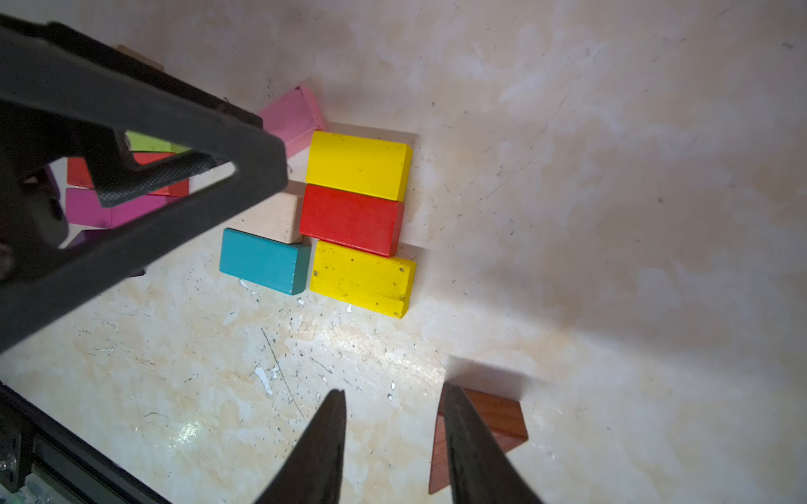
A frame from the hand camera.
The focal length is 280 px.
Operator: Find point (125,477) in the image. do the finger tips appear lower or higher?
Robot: higher
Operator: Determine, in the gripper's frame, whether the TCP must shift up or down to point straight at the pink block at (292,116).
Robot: up
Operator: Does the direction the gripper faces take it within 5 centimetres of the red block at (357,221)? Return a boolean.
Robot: true
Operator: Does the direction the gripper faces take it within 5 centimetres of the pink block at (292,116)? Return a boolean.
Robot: false
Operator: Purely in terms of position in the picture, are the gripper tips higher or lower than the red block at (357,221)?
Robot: lower
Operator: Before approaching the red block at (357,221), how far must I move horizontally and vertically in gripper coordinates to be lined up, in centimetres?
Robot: left: 2.3 centimetres, then up: 2.3 centimetres
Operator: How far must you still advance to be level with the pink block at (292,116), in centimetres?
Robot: approx. 13.0 centimetres
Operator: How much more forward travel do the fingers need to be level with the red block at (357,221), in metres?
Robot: approx. 0.092 metres
